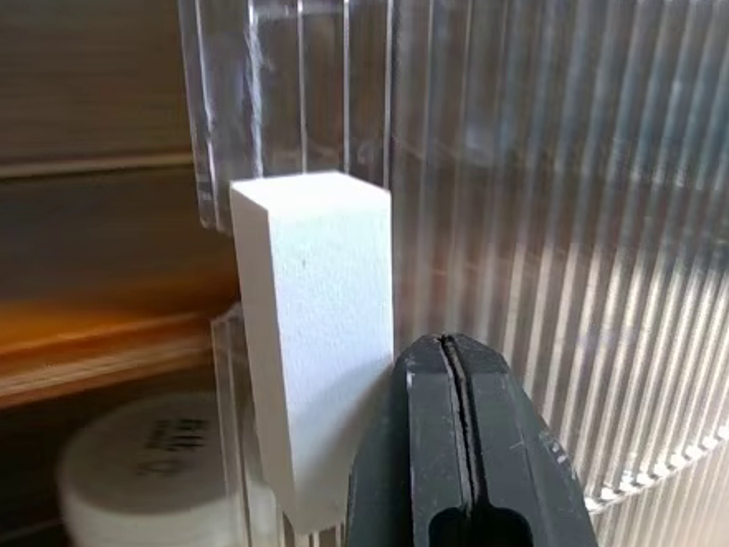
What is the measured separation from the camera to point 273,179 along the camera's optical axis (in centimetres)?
10.2

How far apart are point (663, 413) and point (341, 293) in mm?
137

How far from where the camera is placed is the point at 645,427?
7.34 inches

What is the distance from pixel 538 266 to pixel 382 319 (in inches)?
2.24

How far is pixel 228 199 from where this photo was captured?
0.357 ft

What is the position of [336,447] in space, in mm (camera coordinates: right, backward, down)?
(-4, -100, 27)

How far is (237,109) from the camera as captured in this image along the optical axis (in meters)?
0.10

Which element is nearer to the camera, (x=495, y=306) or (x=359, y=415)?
(x=359, y=415)

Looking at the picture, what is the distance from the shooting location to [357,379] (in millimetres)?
99

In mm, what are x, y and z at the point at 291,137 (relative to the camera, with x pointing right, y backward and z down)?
(-12, -108, -22)

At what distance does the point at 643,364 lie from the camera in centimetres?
17.5

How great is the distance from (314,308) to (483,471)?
0.115 feet

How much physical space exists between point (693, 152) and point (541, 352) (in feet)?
0.20

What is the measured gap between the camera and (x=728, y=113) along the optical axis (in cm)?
15.8

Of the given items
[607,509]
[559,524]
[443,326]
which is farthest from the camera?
[607,509]

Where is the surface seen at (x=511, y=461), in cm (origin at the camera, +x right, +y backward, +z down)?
(1.7, -7.2, 2.1)

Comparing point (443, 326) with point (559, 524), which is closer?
point (559, 524)

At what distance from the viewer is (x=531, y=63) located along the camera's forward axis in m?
0.13

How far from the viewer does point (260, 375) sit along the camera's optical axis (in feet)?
0.33

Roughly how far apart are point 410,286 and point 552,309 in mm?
46

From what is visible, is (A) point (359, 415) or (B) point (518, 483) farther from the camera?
(A) point (359, 415)

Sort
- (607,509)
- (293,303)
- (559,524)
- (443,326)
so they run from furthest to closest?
(607,509) → (443,326) → (293,303) → (559,524)
